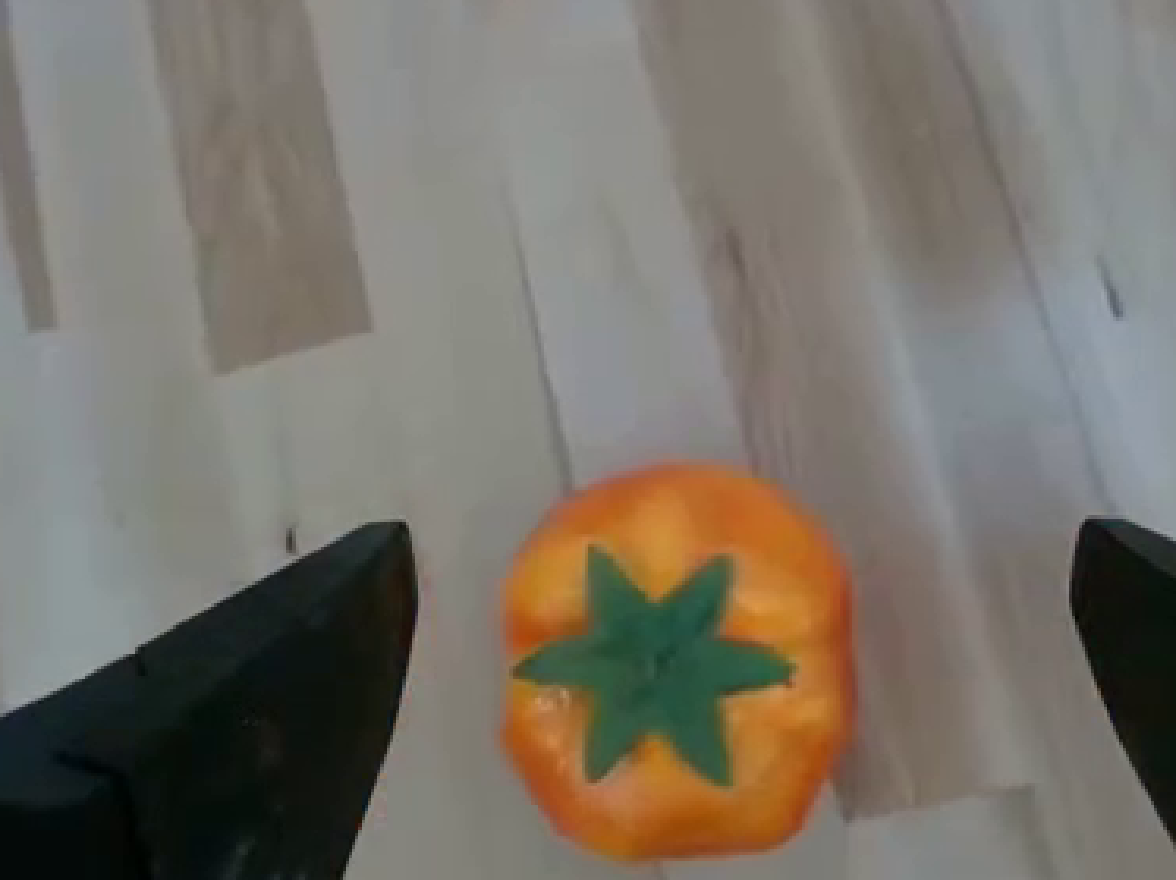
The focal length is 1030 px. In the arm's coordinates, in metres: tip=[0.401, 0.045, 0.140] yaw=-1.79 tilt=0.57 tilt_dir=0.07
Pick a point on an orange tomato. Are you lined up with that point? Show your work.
Orange tomato: at (671, 658)
Where the gripper would land: (789, 575)
Offset right in the image ≈ -0.022 m
Offset up in the image ≈ -0.015 m
Image right, in the arm's axes = (cos(yaw), sin(yaw)) = (cos(-1.79), sin(-1.79)) = (-0.217, -0.976)
Image up, in the arm's axes = (-sin(yaw), cos(yaw)) = (0.976, -0.217)
Move = offset right × image right + offset up × image up = -0.022 × (-0.217, -0.976) + (-0.015) × (0.976, -0.217) = (-0.010, 0.025) m
Goal = tip + move = (0.401, 0.045) + (-0.010, 0.025) = (0.391, 0.070) m
Distance to move = √((-0.010)² + 0.025²) = 0.027 m
Lined up (within 0.02 m)? 0.027 ≥ 0.02, so no
